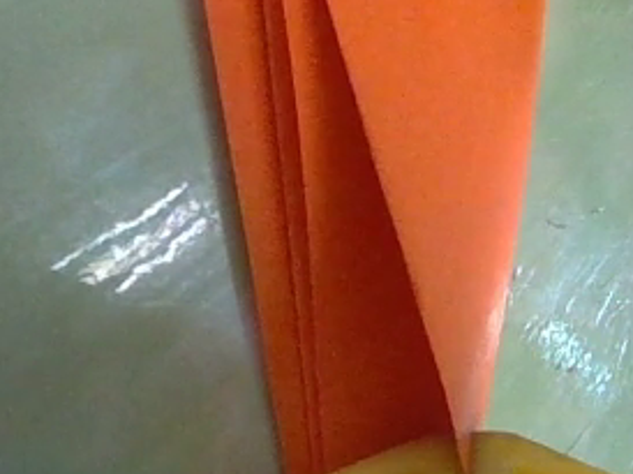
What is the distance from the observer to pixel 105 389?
0.237 feet

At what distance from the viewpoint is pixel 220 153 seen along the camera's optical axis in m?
0.075

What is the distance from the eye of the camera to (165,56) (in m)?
0.069

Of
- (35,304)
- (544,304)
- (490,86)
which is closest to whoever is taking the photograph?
(35,304)

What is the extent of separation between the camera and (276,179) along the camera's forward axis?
7.6 cm

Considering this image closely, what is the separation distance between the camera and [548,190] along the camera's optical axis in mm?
106

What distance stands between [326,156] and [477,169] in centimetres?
1.8

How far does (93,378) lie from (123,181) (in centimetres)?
1.5

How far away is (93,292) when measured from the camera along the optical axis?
7.0cm

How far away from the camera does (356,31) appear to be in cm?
7.6

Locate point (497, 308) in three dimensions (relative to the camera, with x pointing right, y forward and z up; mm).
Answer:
(19, 96, -8)

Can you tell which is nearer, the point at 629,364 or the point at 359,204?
the point at 359,204

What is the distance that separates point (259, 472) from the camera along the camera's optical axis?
3.32 inches

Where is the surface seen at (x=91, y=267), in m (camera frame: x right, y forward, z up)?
(-0.016, 0.069, -0.002)

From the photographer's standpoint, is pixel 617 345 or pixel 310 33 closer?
pixel 310 33

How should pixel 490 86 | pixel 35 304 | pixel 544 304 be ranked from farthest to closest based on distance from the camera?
pixel 544 304 → pixel 490 86 → pixel 35 304

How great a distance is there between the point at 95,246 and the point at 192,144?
0.011 meters

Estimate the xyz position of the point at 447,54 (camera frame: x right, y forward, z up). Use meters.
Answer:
(0.012, 0.083, 0.017)

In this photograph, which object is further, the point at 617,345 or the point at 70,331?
the point at 617,345

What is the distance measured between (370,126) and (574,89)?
0.038 meters

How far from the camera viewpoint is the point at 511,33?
0.290ft
